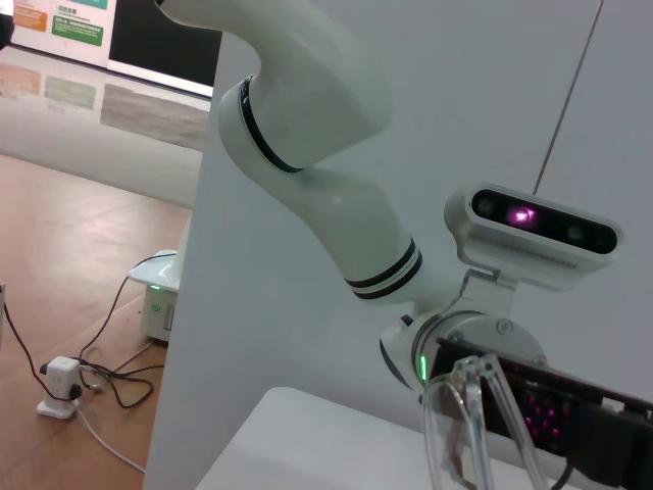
**Distance of the point at [88, 180] from the lens in centimeters? Reply in plain English.**
The camera is 355.2 centimetres from the point at [88, 180].

**Tell me the distance from the viewpoint to the point at [563, 25]. Use centimeters. Reply in plain English.**
It's about 63.6 centimetres away.

**Measured from the camera, is the point at [43, 204] farther than the point at [225, 166]?**
yes

**The point at [422, 188] to the point at [120, 90], how far in centimeters? Reply in plain English.**
Looks like 611.7 centimetres.

**Kindly provide the distance between the point at [225, 389] and the point at [88, 180]. Use centimeters. Reply in plain English.**
Estimated: 305.7 centimetres.

